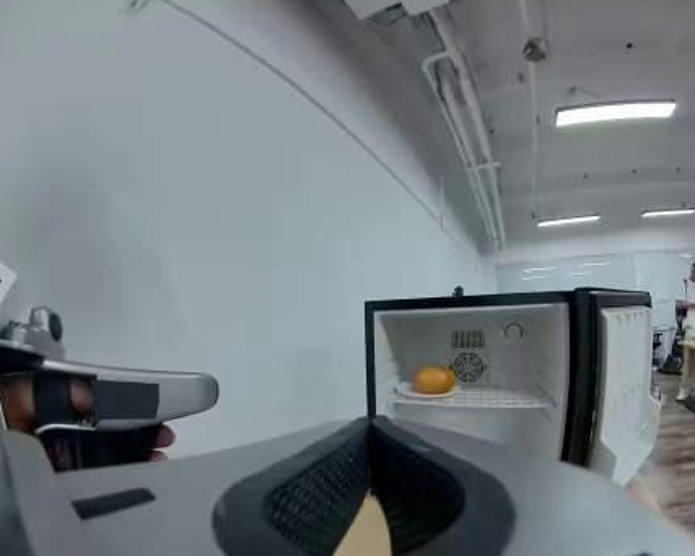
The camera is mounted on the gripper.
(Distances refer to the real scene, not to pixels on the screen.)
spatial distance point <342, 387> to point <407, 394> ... 0.46m.
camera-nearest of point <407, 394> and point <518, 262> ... Point <407, 394>.
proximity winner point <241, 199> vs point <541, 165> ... Point <241, 199>.
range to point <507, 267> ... 3.98m.
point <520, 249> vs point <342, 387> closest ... Point <342, 387>.
